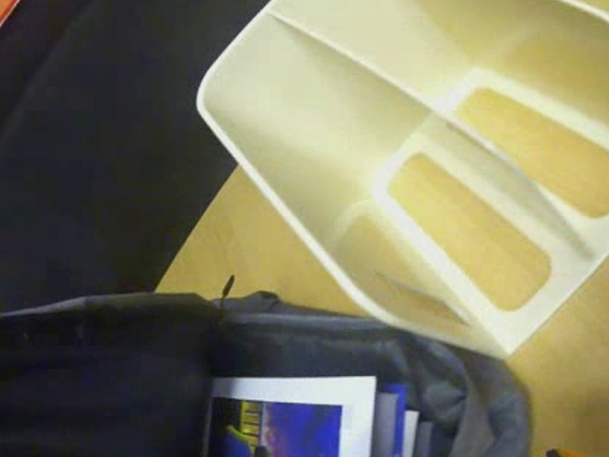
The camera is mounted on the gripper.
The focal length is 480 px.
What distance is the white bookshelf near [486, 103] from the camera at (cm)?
Estimated at 35 centimetres.
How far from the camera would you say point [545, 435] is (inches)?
It's about 9 inches away.
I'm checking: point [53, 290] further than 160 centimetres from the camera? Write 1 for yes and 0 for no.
0
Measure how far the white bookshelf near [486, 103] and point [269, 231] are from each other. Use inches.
Estimated: 12 inches.
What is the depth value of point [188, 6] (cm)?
Around 49 centimetres.
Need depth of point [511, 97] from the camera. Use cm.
Close to 33 centimetres.
